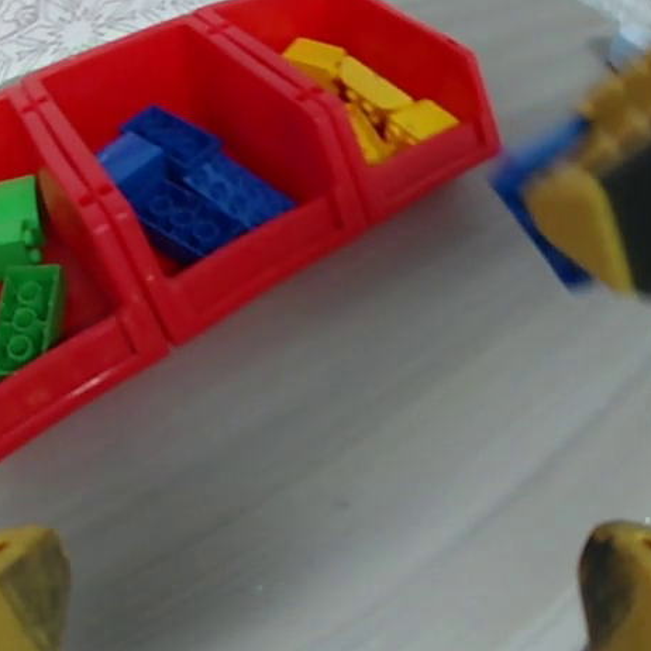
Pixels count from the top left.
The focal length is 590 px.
**Horizontally, does moving the gripper right lead toward the blue brick located at (236, 190)? Yes or no?**
no

**would the gripper's fingertips end up short of the blue brick located at (236, 190) after going 43 centimeters forward? Yes or no?**
no

